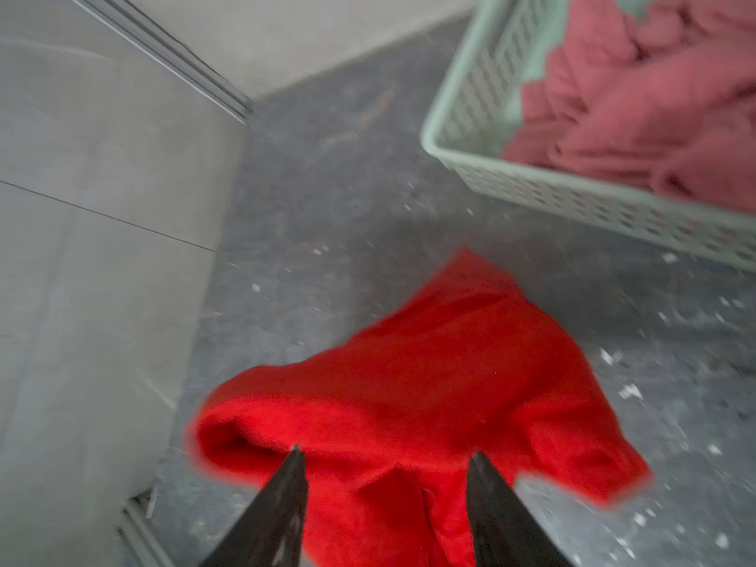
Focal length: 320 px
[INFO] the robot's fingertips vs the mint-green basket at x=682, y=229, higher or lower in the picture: lower
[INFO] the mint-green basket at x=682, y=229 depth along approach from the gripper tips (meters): 0.116
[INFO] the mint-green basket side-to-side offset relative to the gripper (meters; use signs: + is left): -0.175
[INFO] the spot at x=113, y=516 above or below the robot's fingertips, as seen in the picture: below
